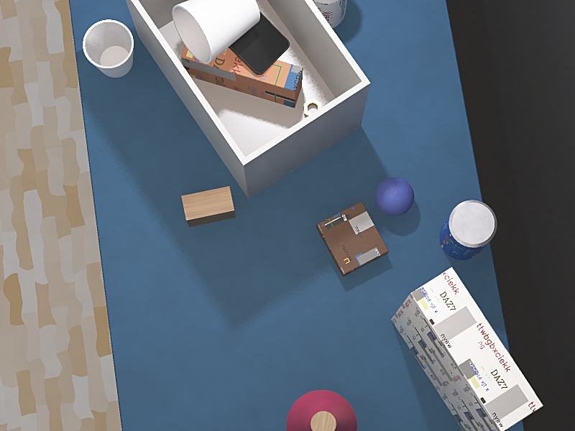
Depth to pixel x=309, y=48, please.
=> Roughly 1.85 m
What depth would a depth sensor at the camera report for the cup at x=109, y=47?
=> Roughly 1.91 m
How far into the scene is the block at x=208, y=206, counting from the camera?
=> Roughly 1.81 m
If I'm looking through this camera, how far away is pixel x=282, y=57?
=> Roughly 1.91 m
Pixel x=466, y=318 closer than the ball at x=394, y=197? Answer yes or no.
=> Yes
